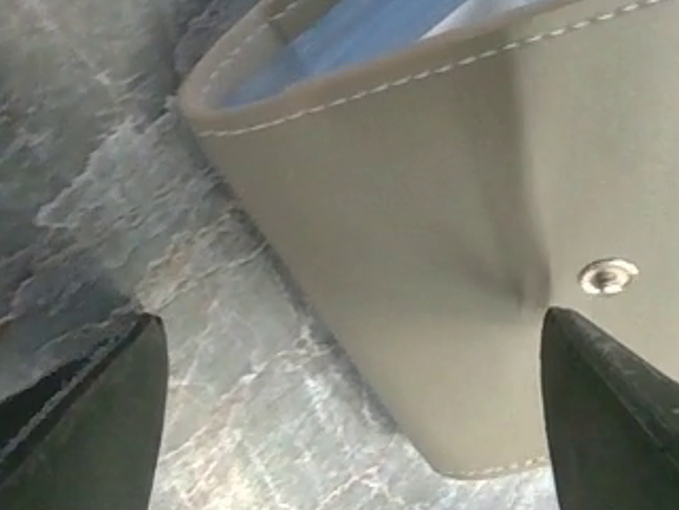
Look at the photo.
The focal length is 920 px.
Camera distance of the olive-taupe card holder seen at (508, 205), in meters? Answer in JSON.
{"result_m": 0.137}

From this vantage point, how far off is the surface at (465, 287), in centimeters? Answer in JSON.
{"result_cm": 15.0}

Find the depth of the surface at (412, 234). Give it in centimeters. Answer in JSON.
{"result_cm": 14.3}

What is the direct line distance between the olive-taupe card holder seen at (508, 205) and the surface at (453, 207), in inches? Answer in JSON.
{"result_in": 0.3}

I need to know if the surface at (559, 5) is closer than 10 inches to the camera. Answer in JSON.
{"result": true}

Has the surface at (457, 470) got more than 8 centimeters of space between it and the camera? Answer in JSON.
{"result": true}

